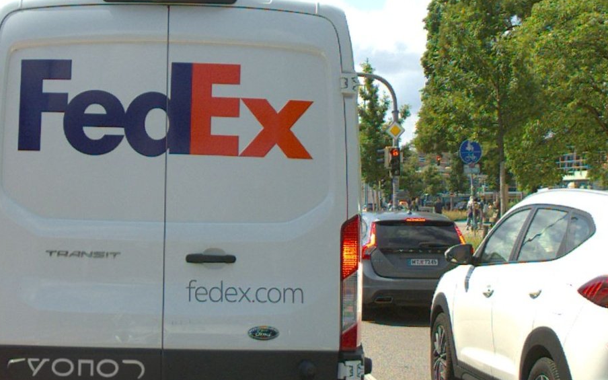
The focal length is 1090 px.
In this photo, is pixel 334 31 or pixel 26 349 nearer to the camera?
pixel 26 349

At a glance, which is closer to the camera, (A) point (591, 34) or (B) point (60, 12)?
(B) point (60, 12)

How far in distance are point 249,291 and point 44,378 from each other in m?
1.04

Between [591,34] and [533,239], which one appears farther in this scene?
[591,34]

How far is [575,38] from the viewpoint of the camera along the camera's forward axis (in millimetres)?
30827

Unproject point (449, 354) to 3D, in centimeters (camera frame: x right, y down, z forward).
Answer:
(116, 126, 885)

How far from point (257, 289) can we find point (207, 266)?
261mm

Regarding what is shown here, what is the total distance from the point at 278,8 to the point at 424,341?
8.00 metres

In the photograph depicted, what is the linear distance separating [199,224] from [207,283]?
270mm

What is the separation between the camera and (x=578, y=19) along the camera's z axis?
31.2 meters

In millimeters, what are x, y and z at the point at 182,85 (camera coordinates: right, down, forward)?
(-581, -476, 5179)

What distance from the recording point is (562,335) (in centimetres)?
618

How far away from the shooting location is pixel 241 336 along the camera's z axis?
5.10m

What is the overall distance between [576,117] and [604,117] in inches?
70.9

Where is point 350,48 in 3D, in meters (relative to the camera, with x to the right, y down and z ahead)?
(0.22, -0.65, 5.31)

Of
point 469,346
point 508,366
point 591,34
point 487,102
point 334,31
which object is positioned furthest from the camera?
point 591,34

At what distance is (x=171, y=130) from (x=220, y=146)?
0.80 ft

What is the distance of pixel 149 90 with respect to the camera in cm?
520

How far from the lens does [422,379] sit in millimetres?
9907

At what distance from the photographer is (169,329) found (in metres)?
5.03

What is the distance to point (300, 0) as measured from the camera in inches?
211

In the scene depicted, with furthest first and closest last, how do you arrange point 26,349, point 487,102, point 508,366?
point 487,102, point 508,366, point 26,349

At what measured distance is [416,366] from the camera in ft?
35.5
